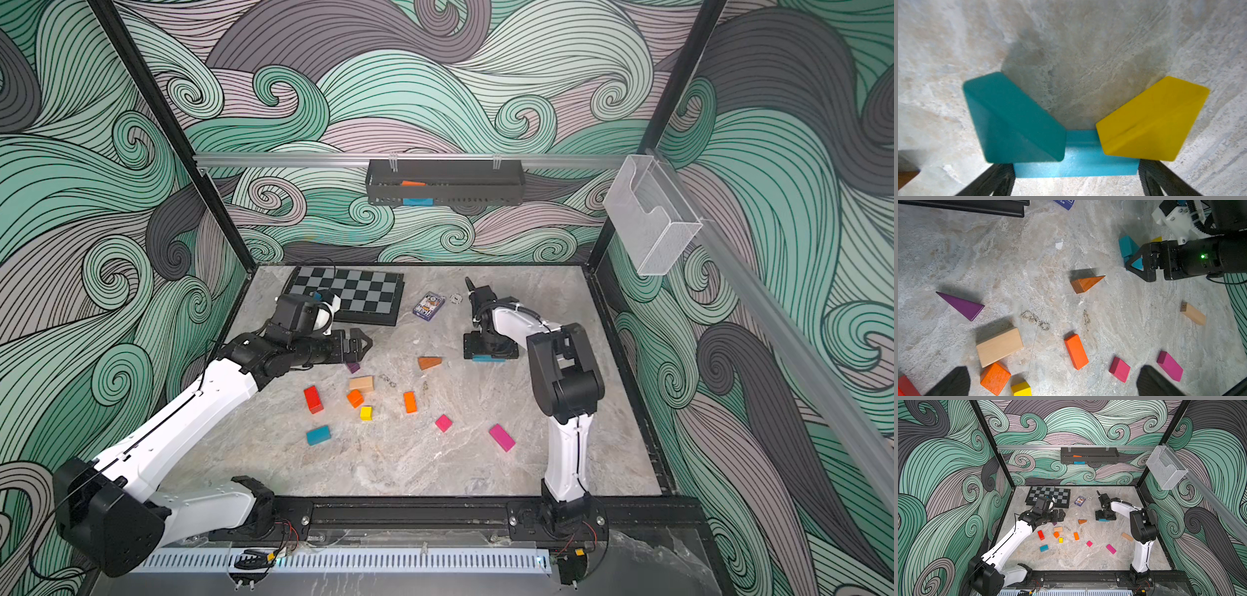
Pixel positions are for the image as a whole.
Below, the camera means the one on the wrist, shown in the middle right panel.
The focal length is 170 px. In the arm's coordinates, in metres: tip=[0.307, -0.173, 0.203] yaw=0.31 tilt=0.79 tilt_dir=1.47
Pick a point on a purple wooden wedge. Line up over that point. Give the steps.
Purple wooden wedge: pixel (965, 306)
Where the gripper would land: (1008, 341)
Gap right in the picture ≈ -0.059 m
Gap up in the picture ≈ 0.043 m
Picture right, in the arm's axes = (cos(yaw), sin(yaw)) = (cos(0.31), sin(0.31)) = (0.952, 0.305)
Picture up, in the arm's axes = (-sin(yaw), cos(yaw)) = (-0.305, 0.952)
Move = gap right × picture right + gap up × picture up = -0.059 × (0.952, 0.305) + 0.043 × (-0.305, 0.952) = (-0.069, 0.023) m
Target = tip + move = (0.307, -0.173) + (-0.069, 0.023) = (0.238, -0.150) m
Distance to move = √((-0.069)² + 0.023²) = 0.073 m
Lined up to begin with (within 0.02 m)? 0.073 ≥ 0.02, so no
